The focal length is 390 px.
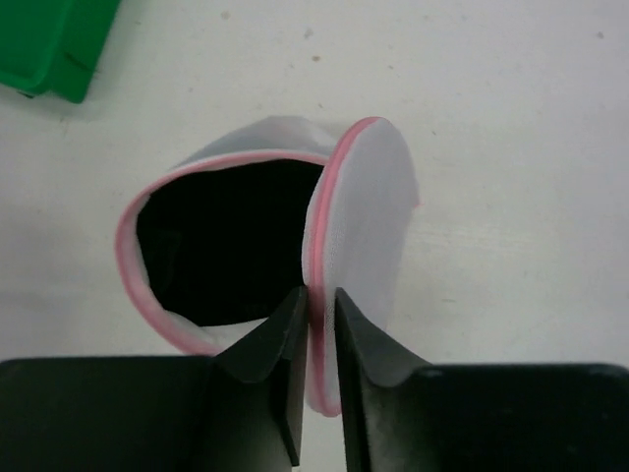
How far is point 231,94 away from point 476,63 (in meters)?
0.23

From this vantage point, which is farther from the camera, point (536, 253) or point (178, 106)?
point (178, 106)

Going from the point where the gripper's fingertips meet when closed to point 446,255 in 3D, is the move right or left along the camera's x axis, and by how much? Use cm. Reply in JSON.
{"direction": "right", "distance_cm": 10.8}

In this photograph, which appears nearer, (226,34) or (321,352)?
(321,352)

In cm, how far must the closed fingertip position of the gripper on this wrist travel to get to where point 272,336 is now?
5.5

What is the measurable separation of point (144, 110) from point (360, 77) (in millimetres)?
220

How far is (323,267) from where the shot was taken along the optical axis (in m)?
0.14

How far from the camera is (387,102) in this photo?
1.160 feet

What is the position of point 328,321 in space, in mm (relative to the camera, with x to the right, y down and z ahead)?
(2, 30, 147)

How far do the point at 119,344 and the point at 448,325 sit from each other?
1.007ft

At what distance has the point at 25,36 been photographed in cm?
42.4

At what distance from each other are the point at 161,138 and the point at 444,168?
276mm

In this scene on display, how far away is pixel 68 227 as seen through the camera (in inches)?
15.44

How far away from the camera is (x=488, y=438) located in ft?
0.10

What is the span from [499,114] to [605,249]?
142mm

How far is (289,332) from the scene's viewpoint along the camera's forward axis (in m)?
0.10

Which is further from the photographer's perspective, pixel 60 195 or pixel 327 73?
pixel 60 195

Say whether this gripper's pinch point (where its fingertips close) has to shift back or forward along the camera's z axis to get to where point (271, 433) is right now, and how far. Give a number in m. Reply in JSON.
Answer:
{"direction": "back", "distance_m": 0.093}

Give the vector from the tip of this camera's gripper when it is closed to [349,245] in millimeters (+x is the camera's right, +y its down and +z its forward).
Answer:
(13, -17, 17)

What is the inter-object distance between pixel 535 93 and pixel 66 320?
1.608 feet

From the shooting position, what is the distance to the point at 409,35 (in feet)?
1.17

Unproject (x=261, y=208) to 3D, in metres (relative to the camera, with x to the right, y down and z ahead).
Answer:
(-0.045, -0.025, 0.290)

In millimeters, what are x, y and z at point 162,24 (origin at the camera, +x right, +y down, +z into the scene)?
(-167, -228, 400)

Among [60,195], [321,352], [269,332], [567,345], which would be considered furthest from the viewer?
[60,195]

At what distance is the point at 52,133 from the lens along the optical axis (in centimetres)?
40.7

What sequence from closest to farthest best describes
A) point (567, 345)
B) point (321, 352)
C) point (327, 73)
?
point (321, 352)
point (567, 345)
point (327, 73)

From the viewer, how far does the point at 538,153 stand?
0.33 m
